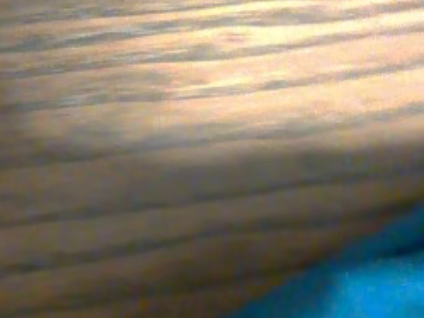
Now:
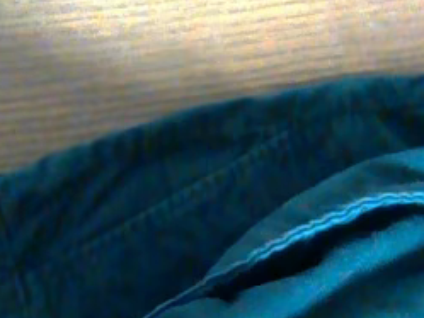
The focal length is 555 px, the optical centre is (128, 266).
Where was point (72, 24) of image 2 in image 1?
out of view
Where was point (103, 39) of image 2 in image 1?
out of view
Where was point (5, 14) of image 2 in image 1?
out of view
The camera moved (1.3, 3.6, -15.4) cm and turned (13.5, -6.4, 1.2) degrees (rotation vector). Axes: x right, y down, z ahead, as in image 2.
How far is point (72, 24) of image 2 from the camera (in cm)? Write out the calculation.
Match in image 1: out of view, so can't triangulate
Estimated depth ≈ 28.1 cm
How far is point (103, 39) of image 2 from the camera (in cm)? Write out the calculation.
Match in image 1: out of view, so can't triangulate
Estimated depth ≈ 28.4 cm
